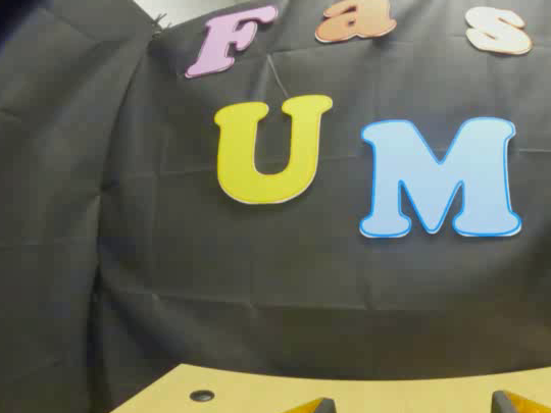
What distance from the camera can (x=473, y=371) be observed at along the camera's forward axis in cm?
47.0

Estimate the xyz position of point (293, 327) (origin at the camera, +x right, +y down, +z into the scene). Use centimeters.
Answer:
(2.3, 26.8, 61.0)

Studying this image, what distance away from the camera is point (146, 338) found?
754 mm

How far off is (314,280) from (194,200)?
0.348m

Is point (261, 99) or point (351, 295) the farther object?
point (261, 99)

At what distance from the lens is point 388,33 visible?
66.6cm

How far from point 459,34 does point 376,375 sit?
2.952 feet

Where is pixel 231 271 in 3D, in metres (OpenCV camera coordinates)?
(-0.099, 0.148, 0.680)

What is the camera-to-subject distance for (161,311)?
29.03 inches

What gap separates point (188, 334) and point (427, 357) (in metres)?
0.535

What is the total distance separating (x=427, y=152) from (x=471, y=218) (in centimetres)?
17.2

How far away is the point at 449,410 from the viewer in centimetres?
40.2

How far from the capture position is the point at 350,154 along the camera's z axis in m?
0.633

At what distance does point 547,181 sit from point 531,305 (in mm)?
296

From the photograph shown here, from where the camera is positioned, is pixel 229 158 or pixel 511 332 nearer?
pixel 511 332

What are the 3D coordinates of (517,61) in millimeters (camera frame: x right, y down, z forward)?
(496, -421, 539)

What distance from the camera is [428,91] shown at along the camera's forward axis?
0.597m

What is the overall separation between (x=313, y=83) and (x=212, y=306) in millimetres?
588

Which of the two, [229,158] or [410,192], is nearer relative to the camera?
[410,192]

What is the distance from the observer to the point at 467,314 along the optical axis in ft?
1.616

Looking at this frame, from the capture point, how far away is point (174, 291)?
729mm
